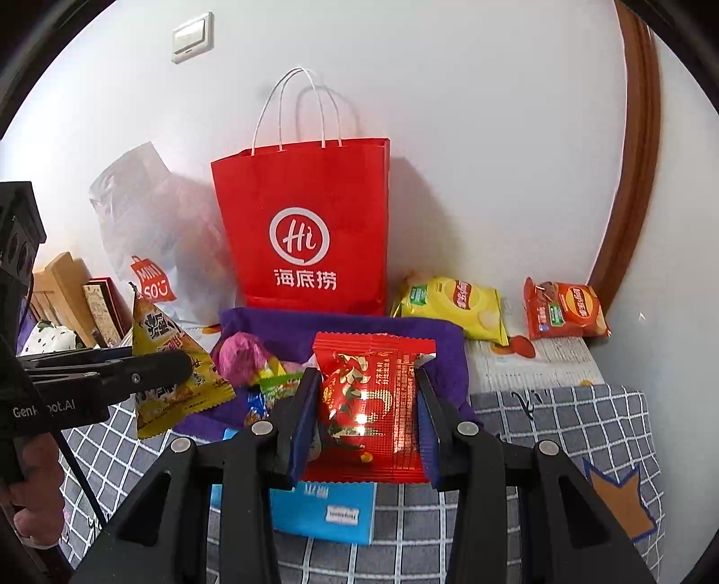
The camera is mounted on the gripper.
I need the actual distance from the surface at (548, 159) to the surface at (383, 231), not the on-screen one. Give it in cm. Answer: 32.2 centimeters
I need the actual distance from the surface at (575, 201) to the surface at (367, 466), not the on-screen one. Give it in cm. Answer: 53.9 centimeters
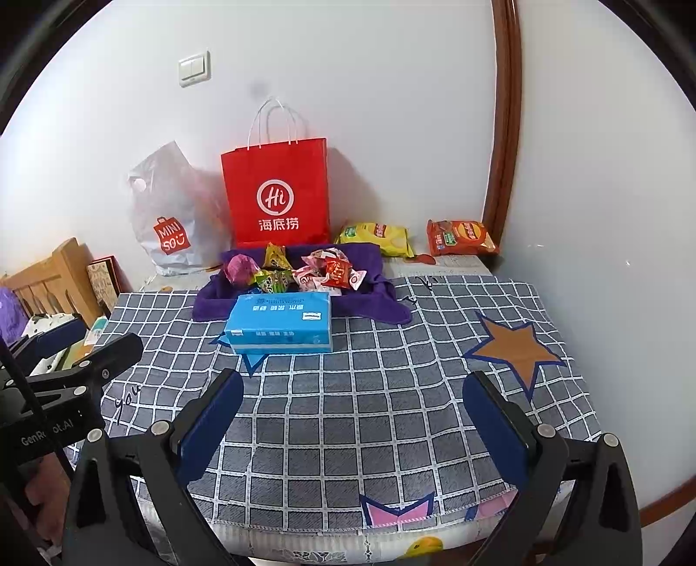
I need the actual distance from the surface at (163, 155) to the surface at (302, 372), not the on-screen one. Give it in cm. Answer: 51.9 centimeters
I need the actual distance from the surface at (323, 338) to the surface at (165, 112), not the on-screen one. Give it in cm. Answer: 71.2 centimeters
